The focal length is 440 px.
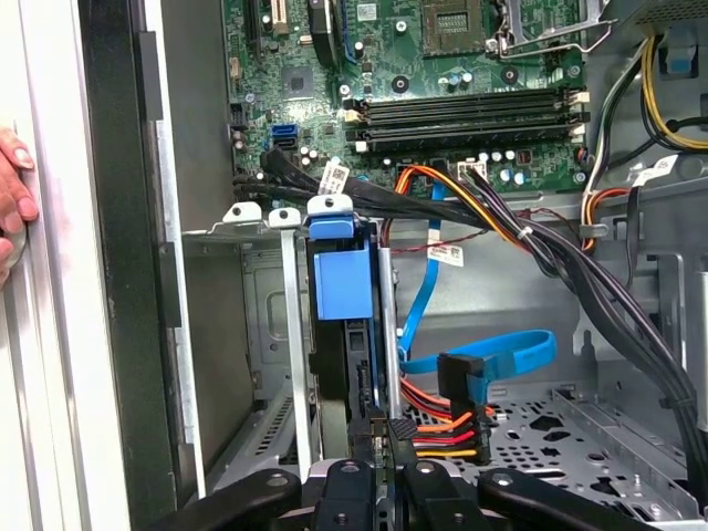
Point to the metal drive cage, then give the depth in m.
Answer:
(260, 221), 0.174 m

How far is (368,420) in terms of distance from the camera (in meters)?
0.161

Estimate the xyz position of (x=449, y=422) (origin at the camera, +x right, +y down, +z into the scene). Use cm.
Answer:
(4.2, 6.4, 18.6)

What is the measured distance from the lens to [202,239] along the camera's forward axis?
0.697 ft

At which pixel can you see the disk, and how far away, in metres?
(337,282), 0.170 metres

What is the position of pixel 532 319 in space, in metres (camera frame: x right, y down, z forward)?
(0.134, 0.036, 0.324)

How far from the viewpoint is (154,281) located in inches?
6.15

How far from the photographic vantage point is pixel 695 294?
0.165 meters

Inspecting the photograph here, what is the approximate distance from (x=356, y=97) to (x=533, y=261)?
0.571 ft

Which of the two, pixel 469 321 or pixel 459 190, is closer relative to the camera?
pixel 459 190

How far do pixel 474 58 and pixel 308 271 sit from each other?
21.9 cm

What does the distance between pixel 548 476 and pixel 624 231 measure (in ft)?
0.472

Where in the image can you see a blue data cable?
(487, 358)

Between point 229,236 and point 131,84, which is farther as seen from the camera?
point 229,236

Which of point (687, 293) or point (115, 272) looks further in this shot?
point (687, 293)

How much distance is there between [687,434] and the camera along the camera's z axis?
0.188m

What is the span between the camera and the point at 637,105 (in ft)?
0.998

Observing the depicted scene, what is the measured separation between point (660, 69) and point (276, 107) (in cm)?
27.1

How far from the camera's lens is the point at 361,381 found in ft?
0.581

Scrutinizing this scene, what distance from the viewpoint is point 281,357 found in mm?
328
